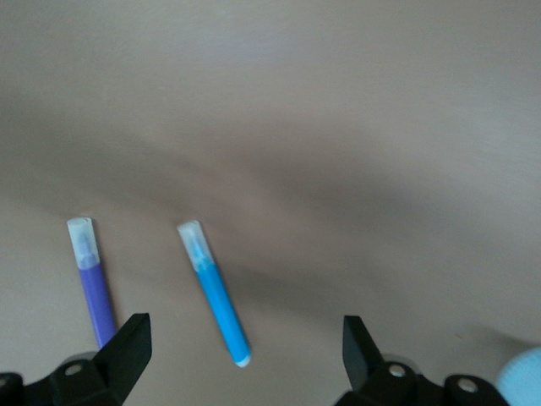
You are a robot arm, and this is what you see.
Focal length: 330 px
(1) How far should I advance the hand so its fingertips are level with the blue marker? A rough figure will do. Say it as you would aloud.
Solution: eight centimetres
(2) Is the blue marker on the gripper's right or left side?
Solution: left
